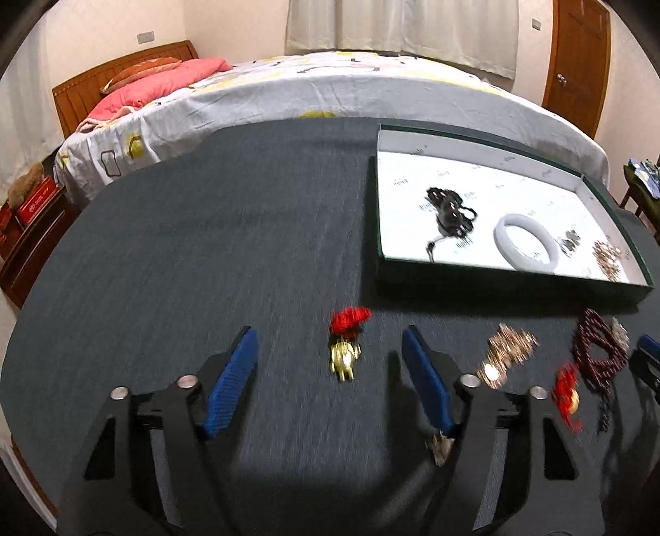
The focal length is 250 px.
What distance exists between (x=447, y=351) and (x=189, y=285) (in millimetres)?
174

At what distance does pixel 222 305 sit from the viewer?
15.3 cm

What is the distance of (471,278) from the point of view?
12.5 cm

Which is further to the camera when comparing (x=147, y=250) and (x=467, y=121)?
(x=467, y=121)

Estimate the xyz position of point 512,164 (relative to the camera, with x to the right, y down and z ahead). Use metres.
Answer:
(0.238, -0.133, 0.249)

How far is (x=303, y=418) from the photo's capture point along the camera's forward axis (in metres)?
0.11

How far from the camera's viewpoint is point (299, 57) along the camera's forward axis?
3.787 feet

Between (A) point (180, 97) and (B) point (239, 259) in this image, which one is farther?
(A) point (180, 97)

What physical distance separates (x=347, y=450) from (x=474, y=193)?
24.6 centimetres

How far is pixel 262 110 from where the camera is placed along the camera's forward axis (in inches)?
18.32

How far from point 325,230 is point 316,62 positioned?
94.0cm

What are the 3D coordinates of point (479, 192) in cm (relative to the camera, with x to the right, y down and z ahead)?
(15.5, -7.7, 22.3)

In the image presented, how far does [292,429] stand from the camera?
0.10 metres

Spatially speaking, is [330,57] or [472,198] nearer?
[472,198]

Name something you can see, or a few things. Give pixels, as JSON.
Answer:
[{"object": "red knotted cord", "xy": [349, 320]}]

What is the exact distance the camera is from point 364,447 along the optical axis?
9.8 cm

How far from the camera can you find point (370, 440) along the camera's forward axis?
0.328ft

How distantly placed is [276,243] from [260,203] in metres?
0.06
